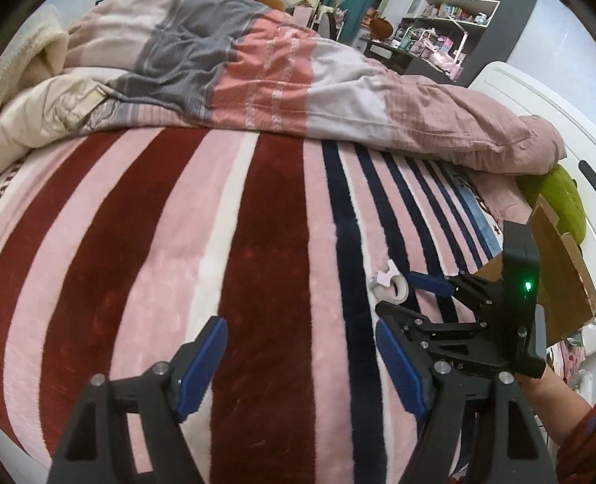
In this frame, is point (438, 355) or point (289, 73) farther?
point (289, 73)

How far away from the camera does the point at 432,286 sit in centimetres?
23.7

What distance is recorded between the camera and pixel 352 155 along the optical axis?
1.325 ft

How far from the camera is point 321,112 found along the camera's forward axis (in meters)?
0.361

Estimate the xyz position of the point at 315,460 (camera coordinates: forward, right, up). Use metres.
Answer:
(0.119, 0.012, -0.155)

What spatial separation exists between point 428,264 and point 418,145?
27.4 centimetres

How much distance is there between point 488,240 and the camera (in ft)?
1.324

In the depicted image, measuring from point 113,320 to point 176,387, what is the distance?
12.2 centimetres

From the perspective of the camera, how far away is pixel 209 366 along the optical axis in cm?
8.7

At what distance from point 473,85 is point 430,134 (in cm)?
119.1

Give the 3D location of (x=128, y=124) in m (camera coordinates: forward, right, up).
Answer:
(0.267, -0.255, 0.181)

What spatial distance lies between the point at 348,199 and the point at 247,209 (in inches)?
5.41

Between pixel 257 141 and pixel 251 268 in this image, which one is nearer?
pixel 251 268

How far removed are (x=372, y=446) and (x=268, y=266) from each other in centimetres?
18.1

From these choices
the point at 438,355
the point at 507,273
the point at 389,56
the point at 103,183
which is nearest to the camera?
the point at 507,273

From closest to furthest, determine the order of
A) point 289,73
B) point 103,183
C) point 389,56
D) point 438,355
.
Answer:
point 438,355 → point 103,183 → point 289,73 → point 389,56

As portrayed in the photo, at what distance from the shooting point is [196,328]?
0.158m

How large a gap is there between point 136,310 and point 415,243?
32.5cm

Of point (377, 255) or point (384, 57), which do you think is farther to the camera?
point (384, 57)

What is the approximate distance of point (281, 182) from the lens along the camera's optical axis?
291 millimetres

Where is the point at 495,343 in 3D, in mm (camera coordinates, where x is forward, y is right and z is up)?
(123, 148, -73)

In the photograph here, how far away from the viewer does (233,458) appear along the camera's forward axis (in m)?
0.108

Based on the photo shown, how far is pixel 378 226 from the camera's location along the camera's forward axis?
29.8cm
